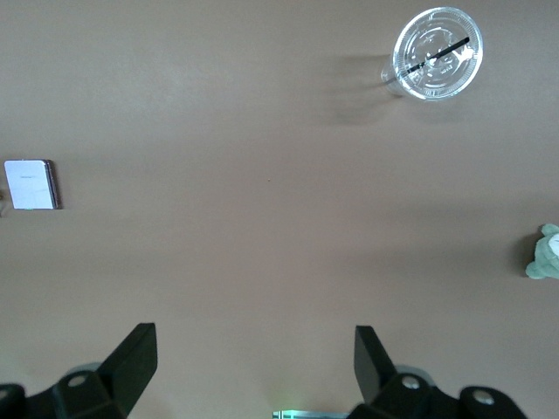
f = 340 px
i need the depth for pixel (127, 167)
About 0.572 m.
What's the camera's distance to pixel (360, 106)?
About 0.531 m.
How much distance separates the camera from pixel (519, 327)?
About 0.604 m.
In this picture, how far from the camera is pixel (400, 139)?
About 0.539 m.
does the camera sit more than 1 m from pixel (80, 277)
No.
Give me the range from the camera to pixel (285, 250).
About 0.592 m.
what is distance of pixel (68, 398) to the camera
About 0.098 m.
